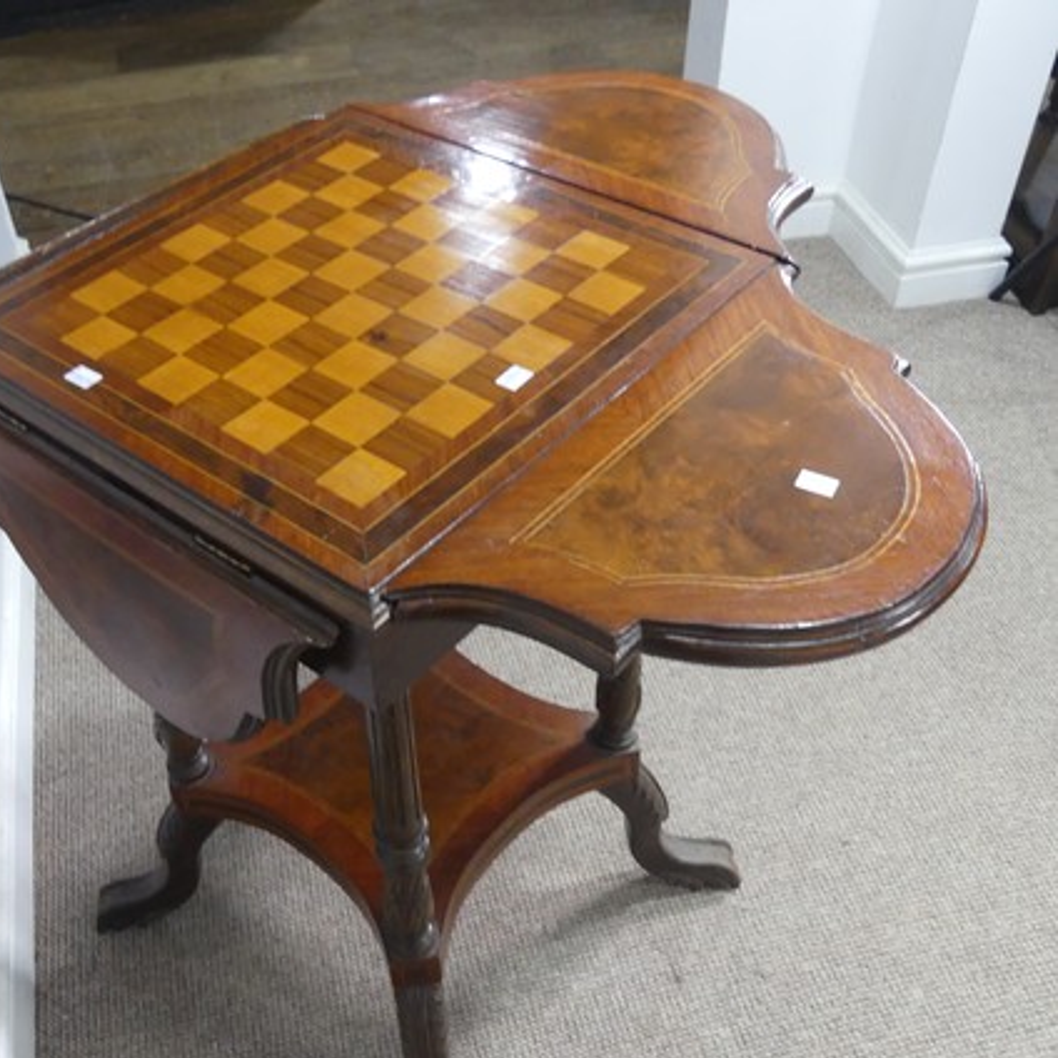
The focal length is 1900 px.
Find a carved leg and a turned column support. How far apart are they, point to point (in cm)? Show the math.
Carved leg: pixel (417, 956), depth ≈ 162.0 cm
Turned column support: pixel (617, 707), depth ≈ 173.4 cm
Difference across the image ≈ 27.6 cm
Depth difference = 173.4 − 162.0 = 11.4 cm
Total distance = √(difference across the image² + depth difference²) = √(27.6² + 11.4²) = 29.9 cm
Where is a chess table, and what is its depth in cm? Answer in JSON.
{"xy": [447, 475], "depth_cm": 134.1}
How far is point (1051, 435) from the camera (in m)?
2.461
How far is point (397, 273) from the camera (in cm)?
151.0
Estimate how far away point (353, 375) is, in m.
1.416
